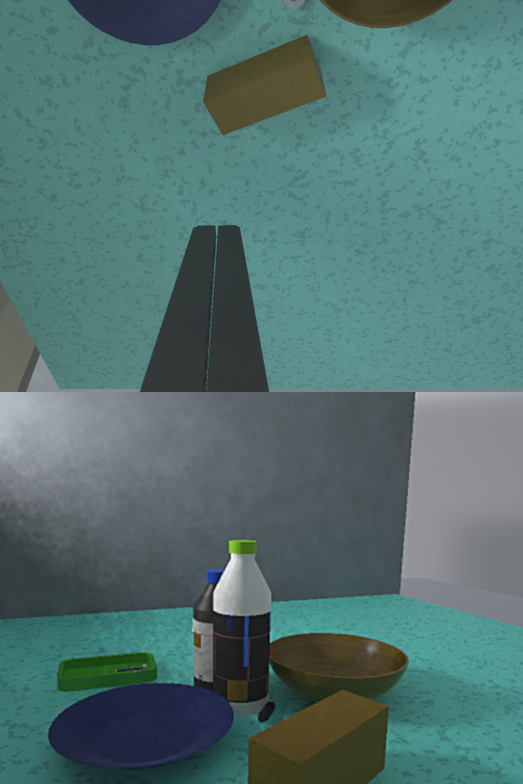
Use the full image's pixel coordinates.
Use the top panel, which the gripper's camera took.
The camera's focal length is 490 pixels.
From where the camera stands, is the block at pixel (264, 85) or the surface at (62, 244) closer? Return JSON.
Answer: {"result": "block at pixel (264, 85)"}
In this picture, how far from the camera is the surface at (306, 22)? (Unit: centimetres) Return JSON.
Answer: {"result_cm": 53.0}
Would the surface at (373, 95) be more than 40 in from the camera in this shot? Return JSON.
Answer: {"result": false}
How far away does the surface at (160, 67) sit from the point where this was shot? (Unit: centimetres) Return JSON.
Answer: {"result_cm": 56.4}
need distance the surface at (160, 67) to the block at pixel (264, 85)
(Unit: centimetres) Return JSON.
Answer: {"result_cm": 13.4}
